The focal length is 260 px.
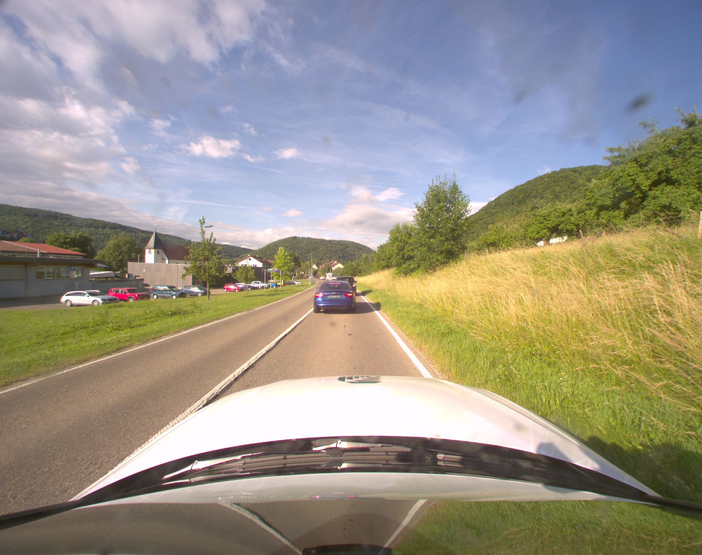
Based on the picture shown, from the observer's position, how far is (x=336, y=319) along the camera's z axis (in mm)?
9518

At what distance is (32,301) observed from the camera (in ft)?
96.4

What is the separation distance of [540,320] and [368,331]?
4068 mm

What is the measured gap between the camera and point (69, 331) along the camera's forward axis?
9.71m

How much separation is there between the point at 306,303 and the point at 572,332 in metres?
13.2

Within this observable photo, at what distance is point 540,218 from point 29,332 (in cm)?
3802

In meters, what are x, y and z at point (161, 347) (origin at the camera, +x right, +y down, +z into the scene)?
(-4.30, 1.54, 5.80)

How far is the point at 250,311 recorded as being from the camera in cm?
1190

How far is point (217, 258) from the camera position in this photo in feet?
76.0

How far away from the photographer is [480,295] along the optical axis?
916cm

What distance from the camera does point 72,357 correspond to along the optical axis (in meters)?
5.09

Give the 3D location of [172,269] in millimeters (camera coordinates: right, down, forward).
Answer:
(-38246, -1342, 54824)

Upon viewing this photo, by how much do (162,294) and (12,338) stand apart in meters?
28.6

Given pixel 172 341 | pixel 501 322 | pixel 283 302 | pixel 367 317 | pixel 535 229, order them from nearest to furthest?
pixel 501 322, pixel 172 341, pixel 367 317, pixel 283 302, pixel 535 229

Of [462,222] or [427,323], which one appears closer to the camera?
[427,323]

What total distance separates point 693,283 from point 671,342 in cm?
266

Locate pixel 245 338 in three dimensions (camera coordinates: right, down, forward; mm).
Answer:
(-2780, 1548, 6618)

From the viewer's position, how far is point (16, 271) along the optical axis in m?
30.3

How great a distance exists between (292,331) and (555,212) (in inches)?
1212

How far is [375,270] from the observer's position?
50.6 meters

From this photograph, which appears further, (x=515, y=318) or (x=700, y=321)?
(x=515, y=318)

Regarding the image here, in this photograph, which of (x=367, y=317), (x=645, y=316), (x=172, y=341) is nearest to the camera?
(x=645, y=316)

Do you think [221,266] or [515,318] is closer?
[515,318]
